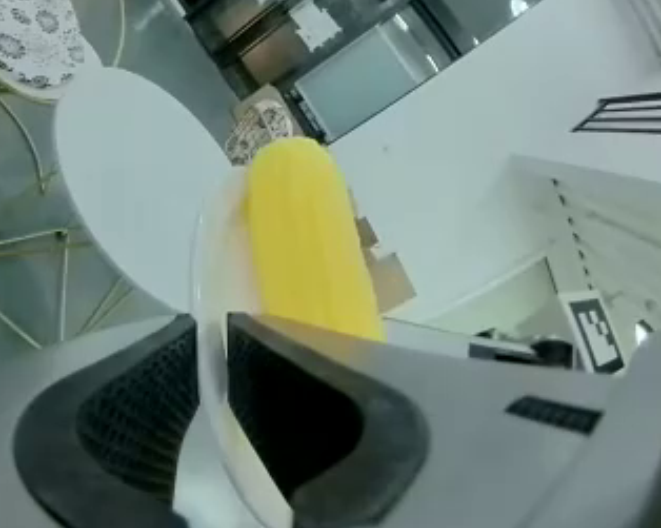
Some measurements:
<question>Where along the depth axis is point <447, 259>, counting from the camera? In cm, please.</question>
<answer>399.0 cm</answer>
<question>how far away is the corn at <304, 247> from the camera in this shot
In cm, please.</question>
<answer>14.5 cm</answer>
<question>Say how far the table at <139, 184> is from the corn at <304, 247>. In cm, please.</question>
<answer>36.2 cm</answer>
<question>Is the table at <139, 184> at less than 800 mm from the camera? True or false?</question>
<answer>true</answer>
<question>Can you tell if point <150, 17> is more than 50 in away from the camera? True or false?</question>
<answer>true</answer>
